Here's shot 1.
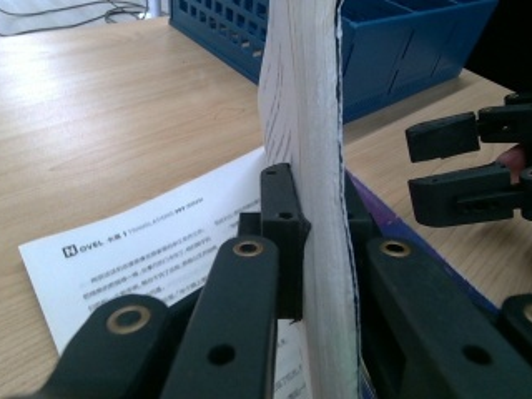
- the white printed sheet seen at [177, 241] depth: 7.9 in
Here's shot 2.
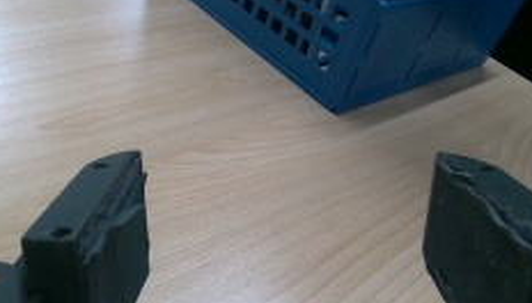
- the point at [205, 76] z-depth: 14.4 in
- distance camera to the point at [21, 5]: 14.8 in
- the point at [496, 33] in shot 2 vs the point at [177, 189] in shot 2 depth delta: 8.9 in
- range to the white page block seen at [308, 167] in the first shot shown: 3.2 in
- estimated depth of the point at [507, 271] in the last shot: 3.1 in
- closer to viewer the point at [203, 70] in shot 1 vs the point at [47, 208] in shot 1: the point at [47, 208] in shot 1
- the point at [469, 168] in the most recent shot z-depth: 3.8 in
